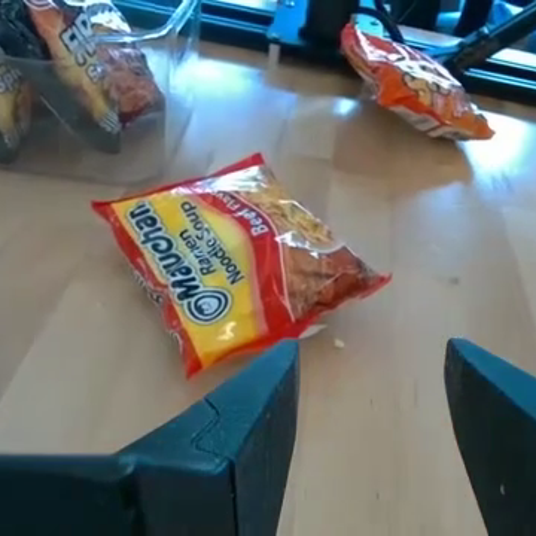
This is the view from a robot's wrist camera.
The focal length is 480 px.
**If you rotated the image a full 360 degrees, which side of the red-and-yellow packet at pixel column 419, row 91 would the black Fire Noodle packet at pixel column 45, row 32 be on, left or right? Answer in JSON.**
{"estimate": "left"}

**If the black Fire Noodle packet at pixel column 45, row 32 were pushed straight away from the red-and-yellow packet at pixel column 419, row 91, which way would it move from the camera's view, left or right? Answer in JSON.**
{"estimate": "left"}

